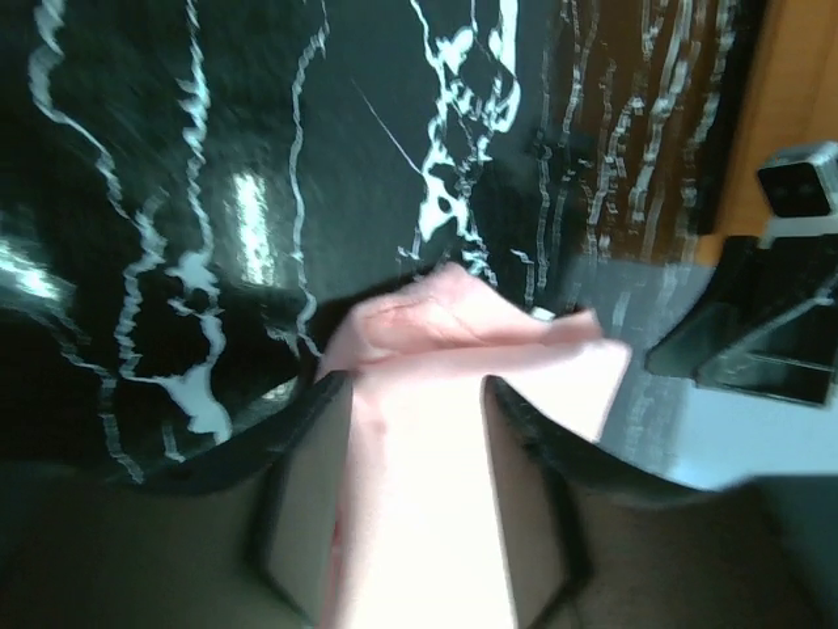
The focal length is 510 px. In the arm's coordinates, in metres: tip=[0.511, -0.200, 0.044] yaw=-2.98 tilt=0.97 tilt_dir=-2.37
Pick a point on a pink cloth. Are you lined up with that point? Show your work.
Pink cloth: at (420, 346)
Where the gripper would land if lowered vertically: (384, 373)
Gap right in the image ≈ 0.024 m
Gap up in the image ≈ -0.001 m
Image right, in the arm's axes = (cos(yaw), sin(yaw)) = (cos(-2.98), sin(-2.98)) = (-0.987, -0.161)
Image up, in the arm's axes = (-sin(yaw), cos(yaw)) = (0.161, -0.987)
Move = gap right · image right + gap up · image up = 0.024 · (-0.987, -0.161) + (-0.001) · (0.161, -0.987) = (-0.024, -0.003) m
Target = tip + move = (0.511, -0.200) + (-0.024, -0.003) = (0.487, -0.203) m
Distance to move = √((-0.024)² + (-0.003)²) = 0.024 m
Lined up (within 0.02 m)? 0.024 ≥ 0.02, so no
